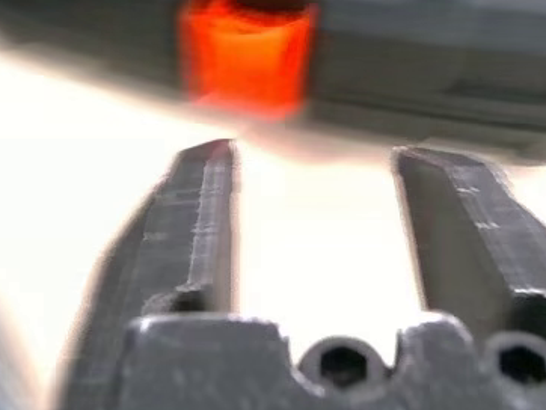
The range from the camera to the surface at (483, 42) is 0.153 m.
Relative to the camera, the latch seen at (245, 50) sits at a depth of 0.160 m.
The camera's distance to the surface at (189, 38) is greater than its distance to the surface at (472, 314) by 0.092 m.
